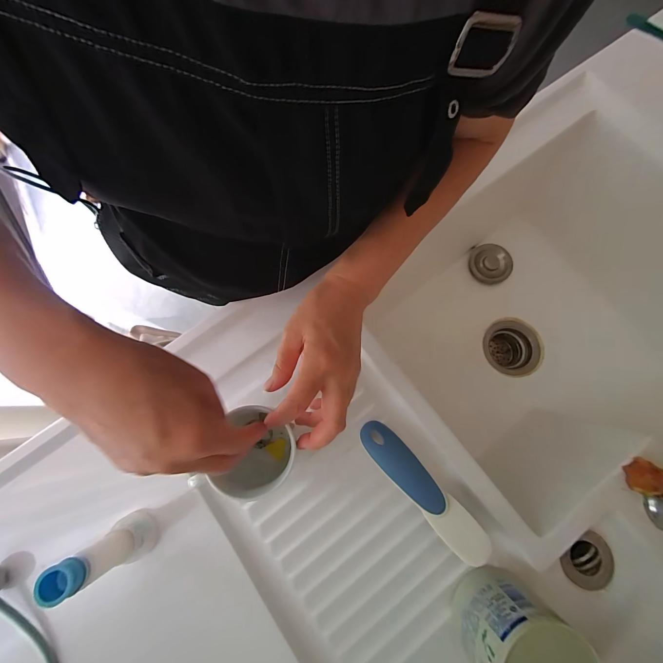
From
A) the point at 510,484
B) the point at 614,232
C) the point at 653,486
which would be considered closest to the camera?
the point at 653,486

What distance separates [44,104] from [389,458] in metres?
0.379

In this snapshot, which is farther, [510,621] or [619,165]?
[619,165]

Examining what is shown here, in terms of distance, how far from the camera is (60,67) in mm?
145

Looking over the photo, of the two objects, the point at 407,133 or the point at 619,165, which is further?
the point at 619,165

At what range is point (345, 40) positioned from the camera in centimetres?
14.4

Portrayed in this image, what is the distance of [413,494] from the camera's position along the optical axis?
317mm

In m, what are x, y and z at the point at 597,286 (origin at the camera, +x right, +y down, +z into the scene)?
(0.506, -0.085, 0.566)

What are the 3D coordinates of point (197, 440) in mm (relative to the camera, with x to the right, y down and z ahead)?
(-84, 68, 188)

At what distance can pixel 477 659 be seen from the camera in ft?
0.878

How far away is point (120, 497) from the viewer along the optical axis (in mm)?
621

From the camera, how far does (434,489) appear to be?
31.6 cm

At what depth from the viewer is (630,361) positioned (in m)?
0.531

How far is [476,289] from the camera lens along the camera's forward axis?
60.6cm

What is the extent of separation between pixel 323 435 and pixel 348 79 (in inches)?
9.36

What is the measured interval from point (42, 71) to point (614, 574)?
0.634 meters

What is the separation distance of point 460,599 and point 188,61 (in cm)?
49.4

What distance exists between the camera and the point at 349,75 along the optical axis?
15.6 centimetres

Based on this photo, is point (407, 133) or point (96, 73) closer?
point (96, 73)

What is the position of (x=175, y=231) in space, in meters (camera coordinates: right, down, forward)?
(-0.162, -0.104, 0.311)

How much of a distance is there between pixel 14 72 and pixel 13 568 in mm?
476

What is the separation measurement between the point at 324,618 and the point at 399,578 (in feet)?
0.293

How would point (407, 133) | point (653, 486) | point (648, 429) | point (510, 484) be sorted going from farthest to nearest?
point (648, 429)
point (510, 484)
point (653, 486)
point (407, 133)
